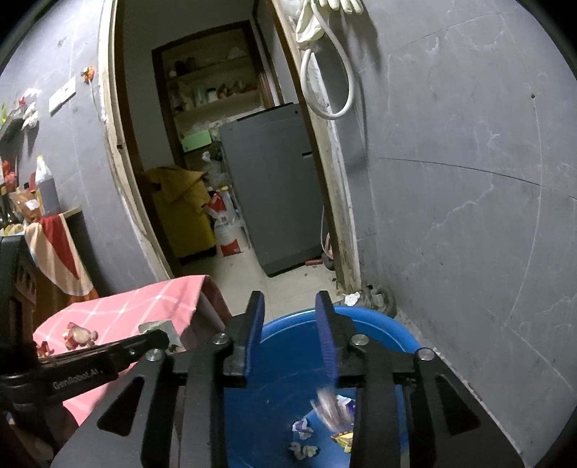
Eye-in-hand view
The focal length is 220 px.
In this picture, how far from the camera is the point at column 379, row 119, in mm?
Answer:
547 mm
Give the 3D distance separating the point at column 201, row 315 and the point at column 302, row 185. In mm, please.
Answer:
883 mm
Please tell me the depth of the point at column 452, row 343 as seen from the camera. In mm, please.
Answer:
466 mm
If you measured from the camera, would the point at column 294, row 224 or the point at column 158, row 171 be closer?
Answer:
the point at column 294, row 224
Range to the point at column 201, row 315, in mm?
Answer:
339 mm
Give me the depth of the point at column 302, row 185. In mm, please.
Answer:
1094 mm
Give me the depth of the point at column 221, row 270. In mm, please.
Answer:
1493 mm
Give the 3D distance separating the point at column 158, row 171 and the point at column 221, row 270. In mm, please.
Answer:
899 mm
